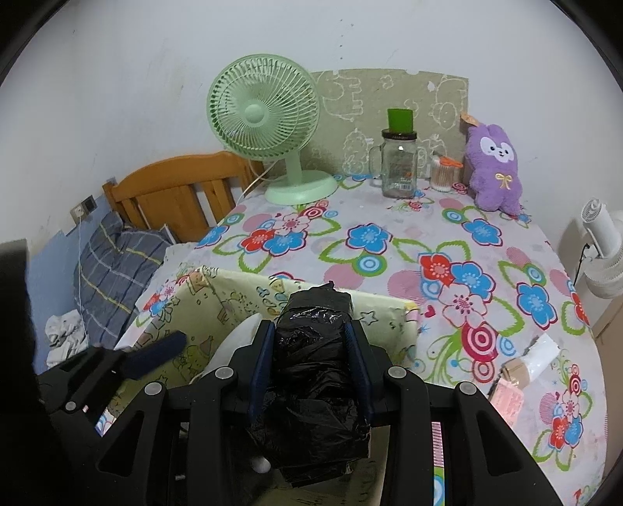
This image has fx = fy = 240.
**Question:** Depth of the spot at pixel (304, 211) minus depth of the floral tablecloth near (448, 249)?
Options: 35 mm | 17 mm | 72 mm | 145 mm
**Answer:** 145 mm

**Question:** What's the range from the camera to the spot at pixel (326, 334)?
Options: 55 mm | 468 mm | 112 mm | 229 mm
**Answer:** 112 mm

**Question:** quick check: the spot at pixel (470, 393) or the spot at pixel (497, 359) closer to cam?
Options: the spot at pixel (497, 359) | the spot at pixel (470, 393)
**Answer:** the spot at pixel (470, 393)

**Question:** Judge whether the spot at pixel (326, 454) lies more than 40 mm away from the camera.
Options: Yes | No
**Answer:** Yes

